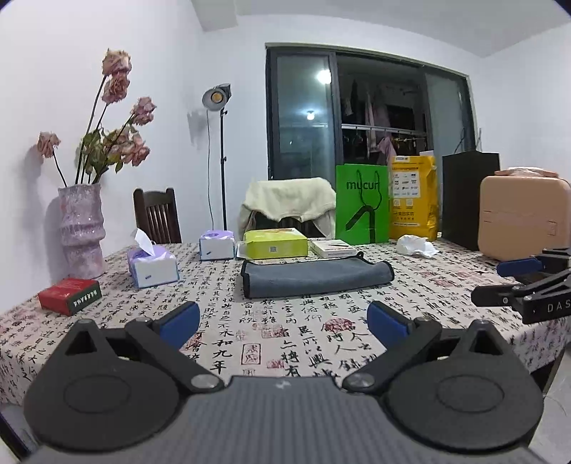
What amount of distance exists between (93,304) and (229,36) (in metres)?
2.540

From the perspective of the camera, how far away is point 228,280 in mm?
562

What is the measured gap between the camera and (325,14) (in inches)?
76.76

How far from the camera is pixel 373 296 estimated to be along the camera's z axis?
0.444m

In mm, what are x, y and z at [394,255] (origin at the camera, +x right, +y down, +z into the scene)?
(310, 50, 707)

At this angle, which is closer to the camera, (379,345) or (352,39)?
(379,345)

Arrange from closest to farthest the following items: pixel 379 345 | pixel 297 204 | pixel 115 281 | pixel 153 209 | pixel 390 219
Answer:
pixel 379 345 → pixel 115 281 → pixel 390 219 → pixel 153 209 → pixel 297 204

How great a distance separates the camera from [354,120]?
10.428 feet

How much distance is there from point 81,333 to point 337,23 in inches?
116.44

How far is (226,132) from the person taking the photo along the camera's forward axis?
6.862 ft

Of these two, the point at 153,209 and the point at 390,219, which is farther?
the point at 153,209

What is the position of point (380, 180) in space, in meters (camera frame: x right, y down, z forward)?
(0.323, -0.195, 0.844)

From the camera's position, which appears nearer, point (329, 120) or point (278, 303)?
point (278, 303)

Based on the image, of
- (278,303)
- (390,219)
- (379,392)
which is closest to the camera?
(379,392)

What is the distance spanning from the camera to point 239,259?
0.722 m

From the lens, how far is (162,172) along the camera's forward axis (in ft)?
4.381

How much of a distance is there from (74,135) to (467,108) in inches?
134.37

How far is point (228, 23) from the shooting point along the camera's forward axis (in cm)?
184.2

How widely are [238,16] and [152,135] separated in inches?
70.50

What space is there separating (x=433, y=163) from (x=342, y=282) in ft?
2.096

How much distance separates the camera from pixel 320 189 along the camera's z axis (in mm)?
1687

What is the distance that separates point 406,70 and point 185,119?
2401 mm

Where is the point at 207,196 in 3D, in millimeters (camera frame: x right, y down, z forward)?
(-613, -328, 2057)
